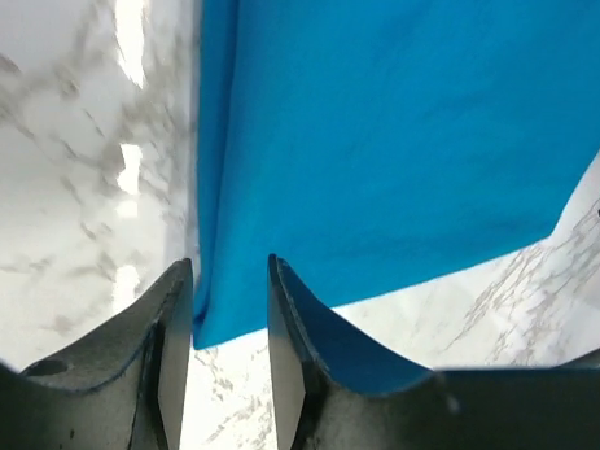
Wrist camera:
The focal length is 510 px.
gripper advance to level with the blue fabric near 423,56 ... 80 mm
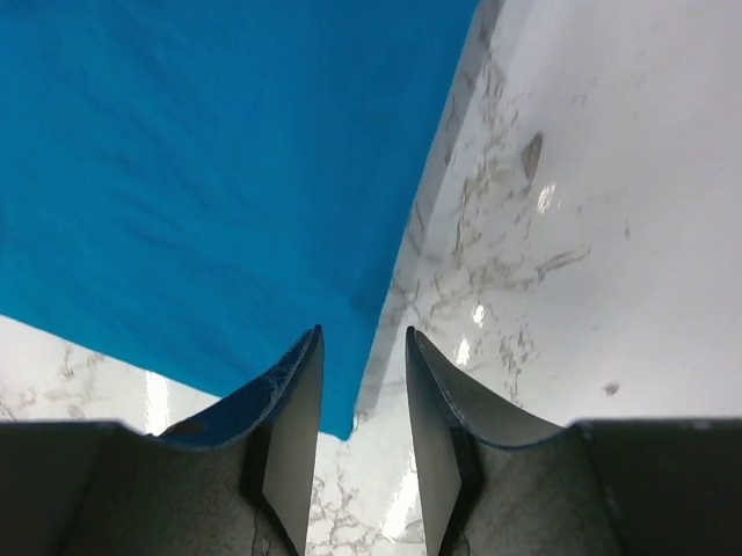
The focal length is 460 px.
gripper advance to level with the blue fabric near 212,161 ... 61 mm
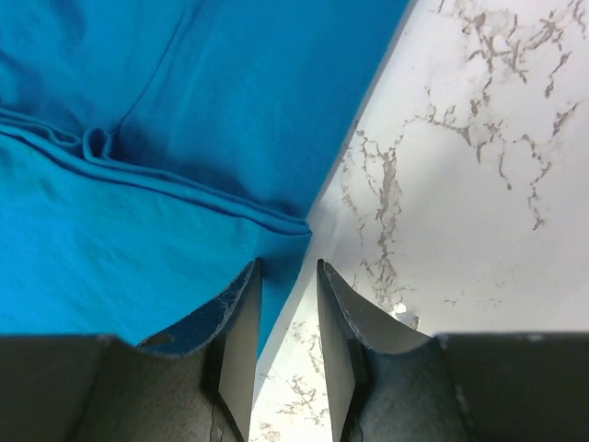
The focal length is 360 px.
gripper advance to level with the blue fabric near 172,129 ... 49 mm
